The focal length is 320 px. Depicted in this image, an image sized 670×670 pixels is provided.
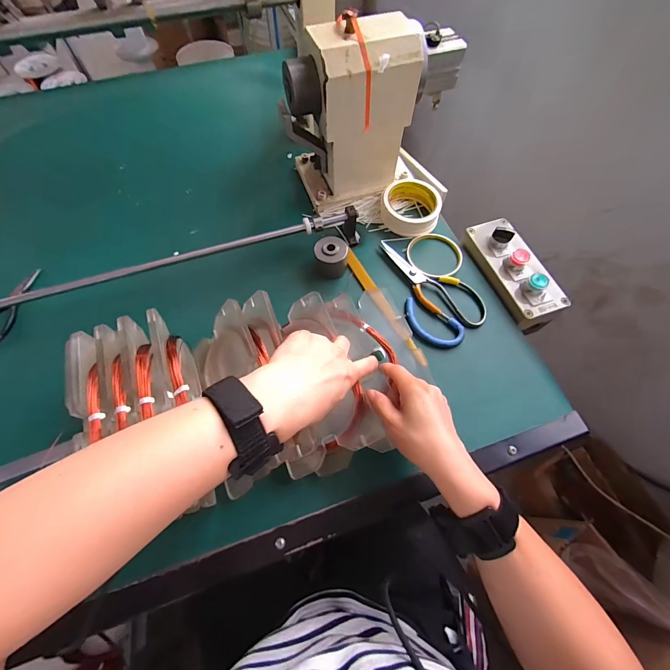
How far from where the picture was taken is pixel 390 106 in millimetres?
449

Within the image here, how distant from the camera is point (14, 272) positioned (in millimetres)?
484

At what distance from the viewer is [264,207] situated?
560 millimetres

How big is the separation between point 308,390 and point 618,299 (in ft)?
3.493

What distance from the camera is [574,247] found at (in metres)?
1.007

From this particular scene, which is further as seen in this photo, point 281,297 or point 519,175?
point 519,175

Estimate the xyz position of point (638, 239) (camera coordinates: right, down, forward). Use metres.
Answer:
(0.747, -0.234, 0.794)

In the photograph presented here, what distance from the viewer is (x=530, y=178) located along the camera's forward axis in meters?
1.137

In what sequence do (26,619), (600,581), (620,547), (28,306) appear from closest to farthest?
(26,619) < (28,306) < (600,581) < (620,547)

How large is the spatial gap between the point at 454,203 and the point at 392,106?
1160 mm

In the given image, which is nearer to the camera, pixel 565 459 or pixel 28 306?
pixel 28 306

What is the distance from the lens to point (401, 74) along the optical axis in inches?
16.29

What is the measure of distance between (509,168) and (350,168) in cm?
99.9

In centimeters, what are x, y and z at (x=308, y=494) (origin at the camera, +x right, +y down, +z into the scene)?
(-3.0, 18.4, 37.3)

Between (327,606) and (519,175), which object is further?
(519,175)

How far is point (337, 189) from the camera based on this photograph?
1.750 ft

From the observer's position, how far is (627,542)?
103.5cm

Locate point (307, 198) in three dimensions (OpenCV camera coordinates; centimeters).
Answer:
(-4.9, -24.0, 57.0)

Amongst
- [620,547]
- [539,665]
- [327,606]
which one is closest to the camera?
[539,665]

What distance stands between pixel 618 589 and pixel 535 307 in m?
0.789

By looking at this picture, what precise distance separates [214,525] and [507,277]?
1.640 feet

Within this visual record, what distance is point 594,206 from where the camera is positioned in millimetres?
923

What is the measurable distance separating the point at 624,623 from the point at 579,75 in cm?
139.8
